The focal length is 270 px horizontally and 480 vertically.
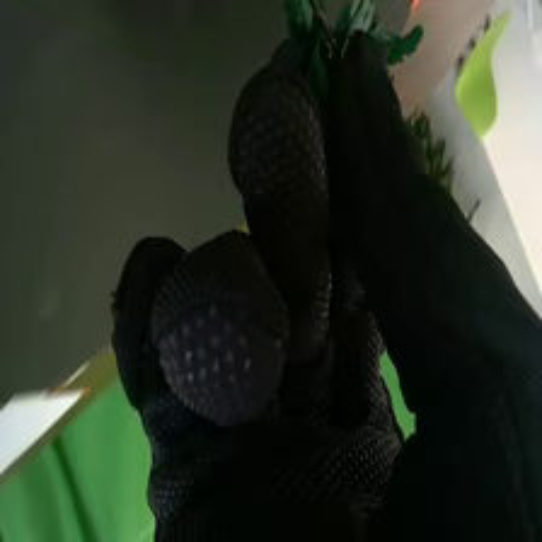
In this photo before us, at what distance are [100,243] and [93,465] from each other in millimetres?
1298

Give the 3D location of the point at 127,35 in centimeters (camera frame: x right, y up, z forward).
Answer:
(-6.9, 6.2, 12.7)

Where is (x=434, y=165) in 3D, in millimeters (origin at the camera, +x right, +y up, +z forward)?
(1593, 579, 2696)

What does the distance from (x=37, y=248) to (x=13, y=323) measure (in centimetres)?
5.0

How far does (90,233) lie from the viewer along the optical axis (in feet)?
0.62

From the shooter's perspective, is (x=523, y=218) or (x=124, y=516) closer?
(x=124, y=516)

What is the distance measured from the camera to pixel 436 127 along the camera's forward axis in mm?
2568

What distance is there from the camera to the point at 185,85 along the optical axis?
0.538ft

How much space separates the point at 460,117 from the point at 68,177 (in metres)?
2.93

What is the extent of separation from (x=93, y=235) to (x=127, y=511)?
1256 millimetres

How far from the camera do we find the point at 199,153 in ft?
0.69

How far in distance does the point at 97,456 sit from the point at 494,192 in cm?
302.4

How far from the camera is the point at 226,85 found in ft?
0.61

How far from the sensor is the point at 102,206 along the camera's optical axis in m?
0.18

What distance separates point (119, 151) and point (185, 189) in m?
0.07

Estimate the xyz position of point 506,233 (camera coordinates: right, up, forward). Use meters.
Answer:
(2.006, 0.174, 2.331)

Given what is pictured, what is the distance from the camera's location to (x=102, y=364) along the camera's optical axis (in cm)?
33.6

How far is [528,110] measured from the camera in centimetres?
209.4

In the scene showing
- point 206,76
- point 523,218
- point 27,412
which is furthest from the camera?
point 523,218

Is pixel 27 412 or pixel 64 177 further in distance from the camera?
pixel 27 412

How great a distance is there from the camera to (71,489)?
1176 mm

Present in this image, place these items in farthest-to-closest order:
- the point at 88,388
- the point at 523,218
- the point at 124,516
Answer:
the point at 523,218, the point at 124,516, the point at 88,388

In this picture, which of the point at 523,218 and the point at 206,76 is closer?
the point at 206,76
